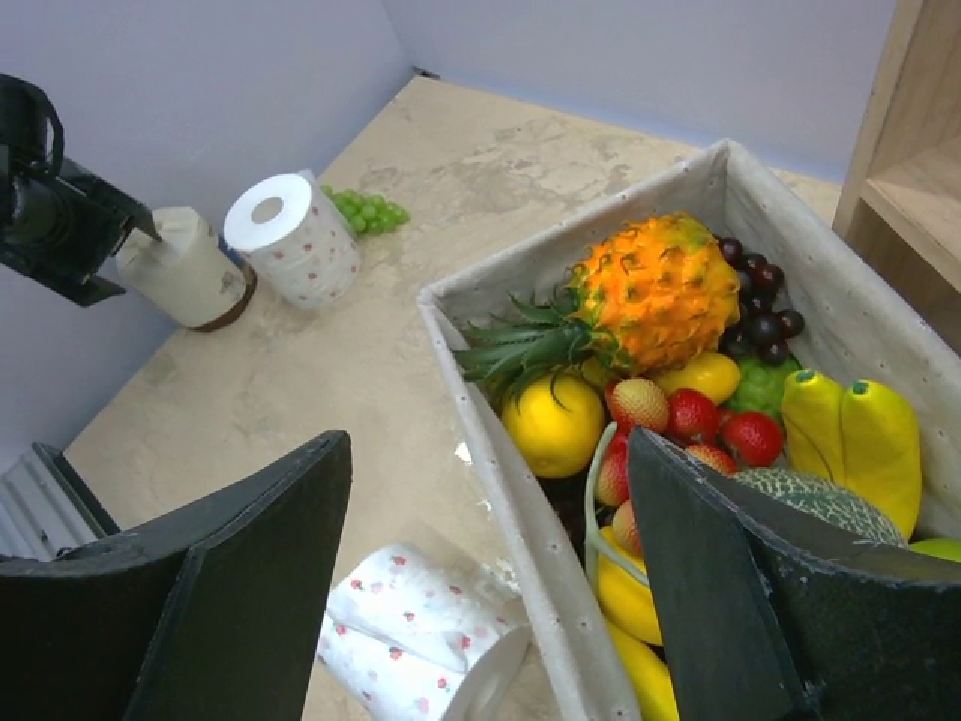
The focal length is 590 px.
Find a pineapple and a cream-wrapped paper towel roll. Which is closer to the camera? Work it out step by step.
Pineapple: pixel (649, 301), depth ≈ 35.5 cm
Cream-wrapped paper towel roll: pixel (286, 226), depth ≈ 60.8 cm
Comparison: 35.5 < 60.8
Answer: pineapple
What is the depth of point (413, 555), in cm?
44.7
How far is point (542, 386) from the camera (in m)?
0.42
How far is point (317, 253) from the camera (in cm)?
64.3
